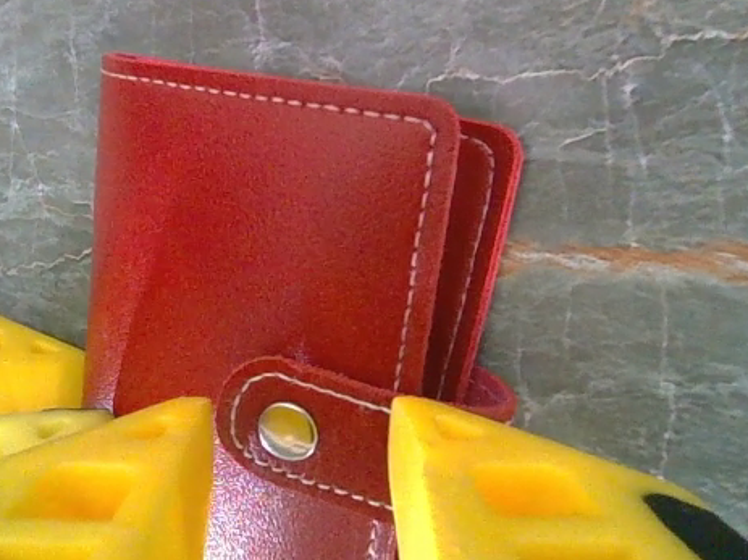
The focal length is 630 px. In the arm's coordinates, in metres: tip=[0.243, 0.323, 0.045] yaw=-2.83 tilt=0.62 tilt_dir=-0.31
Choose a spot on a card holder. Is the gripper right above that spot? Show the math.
Card holder: at (299, 234)
Where the gripper would land: (317, 415)
Gap right in the picture: about -0.005 m
Gap up in the picture: about 0.028 m
Picture right, in the arm's axes = (cos(yaw), sin(yaw)) = (cos(-2.83), sin(-2.83)) = (-0.952, -0.307)
Picture up, in the arm's axes = (-sin(yaw), cos(yaw)) = (0.307, -0.952)
Move = gap right * picture right + gap up * picture up = -0.005 * (-0.952, -0.307) + 0.028 * (0.307, -0.952) = (0.013, -0.025) m
Goal = tip + move = (0.243, 0.323) + (0.013, -0.025) = (0.256, 0.298) m
Distance to move = sqrt(0.013^2 + (-0.025)^2) = 0.028 m
Lined up (within 0.02 m)? 0.028 >= 0.02, so no
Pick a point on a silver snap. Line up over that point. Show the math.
Silver snap: at (288, 433)
Where the gripper would land: (317, 415)
Gap right in the picture: about -0.004 m
Gap up in the picture: about -0.004 m
Picture right, in the arm's axes = (cos(yaw), sin(yaw)) = (cos(-2.83), sin(-2.83)) = (-0.952, -0.307)
Picture up, in the arm's axes = (-sin(yaw), cos(yaw)) = (0.307, -0.952)
Move = gap right * picture right + gap up * picture up = -0.004 * (-0.952, -0.307) + (-0.004) * (0.307, -0.952) = (0.003, 0.005) m
Goal = tip + move = (0.243, 0.323) + (0.003, 0.005) = (0.246, 0.328) m
Distance to move = sqrt(0.003^2 + 0.005^2) = 0.006 m
Lined up before moving (within 0.02 m)? 0.006 < 0.02, so yes
